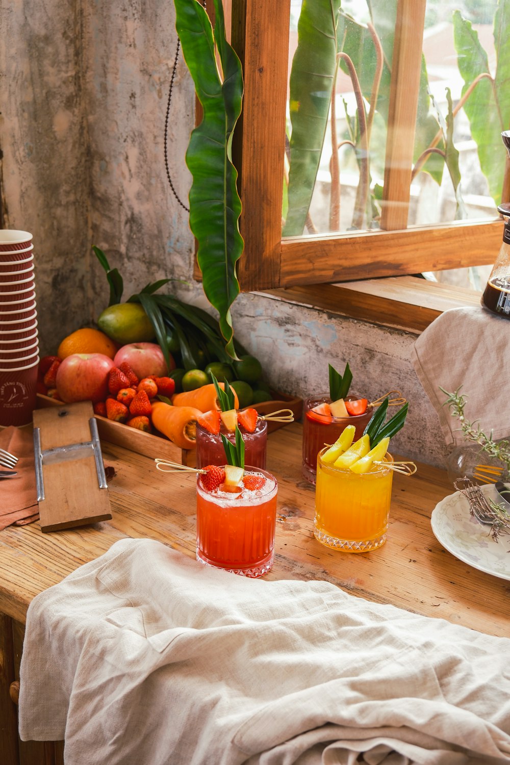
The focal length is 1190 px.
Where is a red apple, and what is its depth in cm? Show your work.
Position in the image: (144, 359)
Endpoints: (117, 352), (174, 368)
Size in pixels = √((174 − 117)² + (368 − 352)²) = 59 px
Physical size ≈ 8.1 cm
Depth = focal length × physical size ÷ size in pixels = 1190 × 8.1 ÷ 59 = 163.4 cm
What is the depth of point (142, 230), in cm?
177.7
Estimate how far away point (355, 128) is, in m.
1.471
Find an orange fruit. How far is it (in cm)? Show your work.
Position in the image: (87, 343)
Endpoints: (59, 345), (116, 343)
Size in pixels = √((116 − 59)² + (345 − 343)²) = 57 px
Physical size ≈ 7.9 cm
Depth = focal length × physical size ÷ size in pixels = 1190 × 7.9 ÷ 57 = 164.9 cm
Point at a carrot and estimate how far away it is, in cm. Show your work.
Position in the image: (203, 398)
Endpoints: (172, 399), (236, 397)
Size in pixels = √((236 − 172)² + (399 − 397)²) = 64 px
Physical size ≈ 8.2 cm
Depth = focal length × physical size ÷ size in pixels = 1190 × 8.2 ÷ 64 = 152.5 cm
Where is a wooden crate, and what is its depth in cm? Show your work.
Position in the image: (161, 441)
Endpoints: (37, 407), (299, 418)
Size in pixels = √((299 − 37)² + (418 − 407)²) = 262 px
Physical size ≈ 33.6 cm
Depth = focal length × physical size ÷ size in pixels = 1190 × 33.6 ÷ 262 = 152.6 cm
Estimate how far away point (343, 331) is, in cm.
157.8
